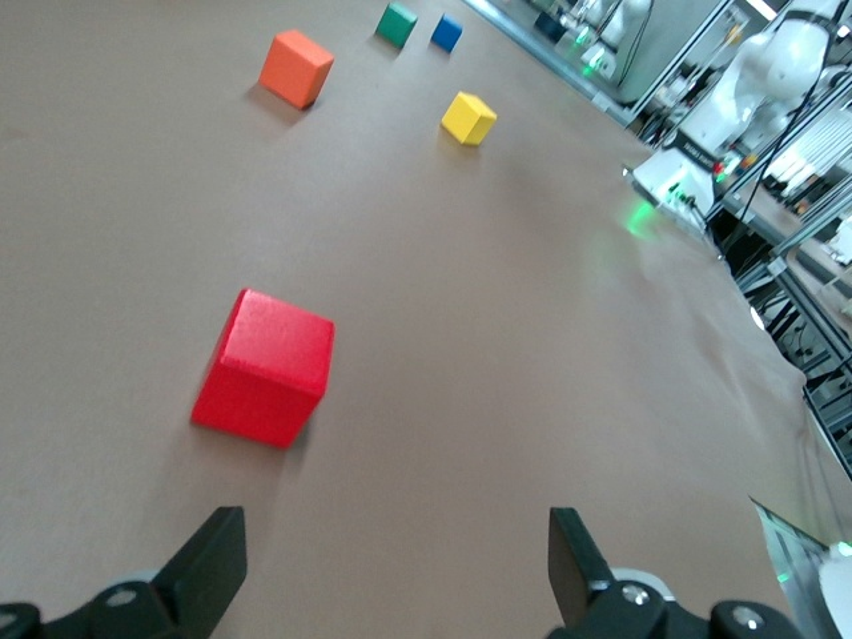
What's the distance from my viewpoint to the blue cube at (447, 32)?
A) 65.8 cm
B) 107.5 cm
B) 107.5 cm

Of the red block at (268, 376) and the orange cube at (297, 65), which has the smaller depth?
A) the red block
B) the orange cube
A) the red block

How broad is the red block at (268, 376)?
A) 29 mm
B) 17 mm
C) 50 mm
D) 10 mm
C) 50 mm

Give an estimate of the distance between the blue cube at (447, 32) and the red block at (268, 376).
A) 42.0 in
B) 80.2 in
A) 42.0 in

